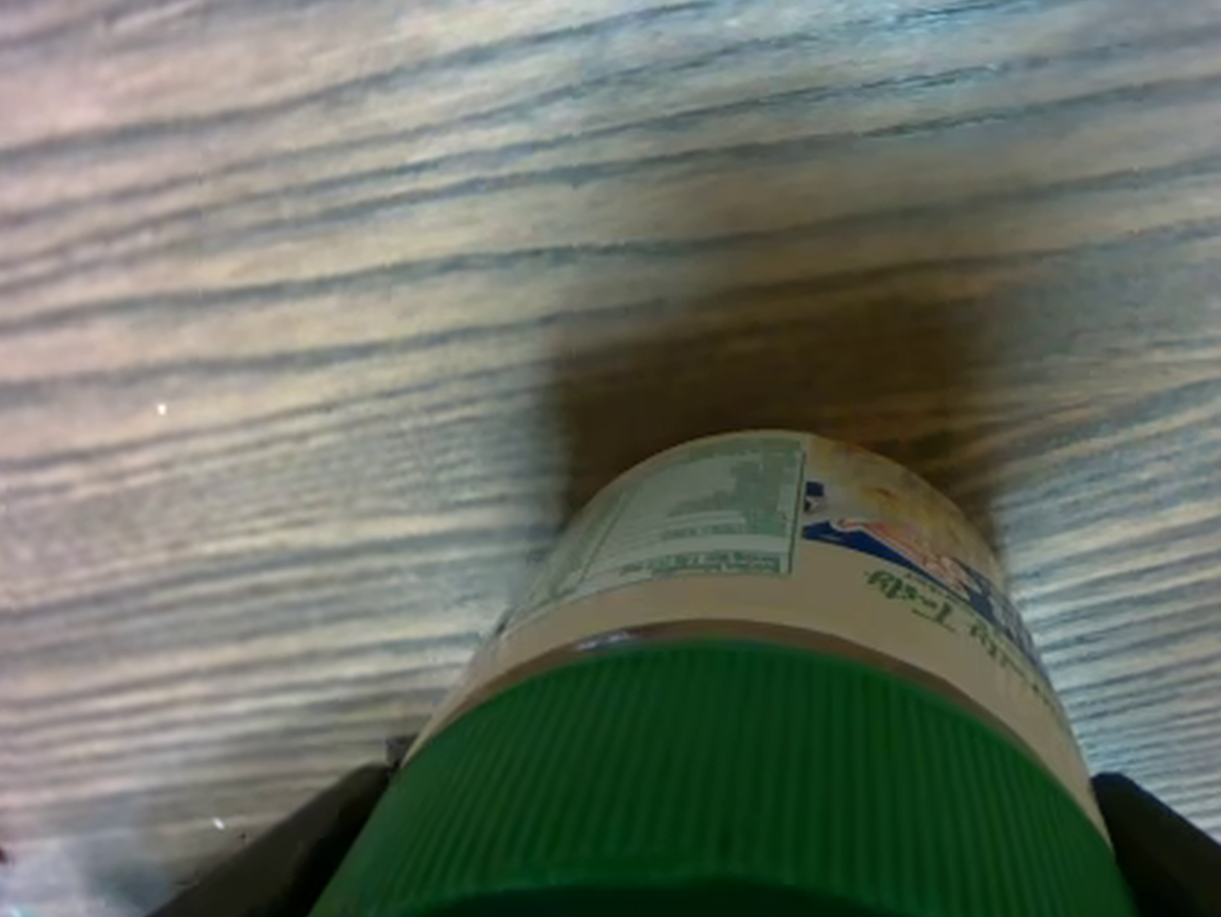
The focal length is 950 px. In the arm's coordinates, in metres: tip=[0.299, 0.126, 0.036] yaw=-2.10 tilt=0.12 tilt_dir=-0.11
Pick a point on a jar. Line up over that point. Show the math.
Jar: at (760, 538)
Going straight down, the gripper lands at: (766, 616)
Gap right in the picture ≈ 0.000 m
Gap up in the picture ≈ 0.027 m
Picture right, in the arm's axes = (cos(yaw), sin(yaw)) = (cos(-2.10), sin(-2.10)) = (-0.505, -0.863)
Picture up, in the arm's axes = (-sin(yaw), cos(yaw)) = (0.863, -0.505)
Move = gap right * picture right + gap up * picture up = 0.000 * (-0.505, -0.863) + 0.027 * (0.863, -0.505) = (0.023, -0.014) m
New position = tip + move = (0.299, 0.126) + (0.023, -0.014) = (0.322, 0.112) m
Distance to move = sqrt(0.023^2 + (-0.014)^2) = 0.027 m
Already lined up (within 0.02 m)? 0.027 >= 0.02, so no
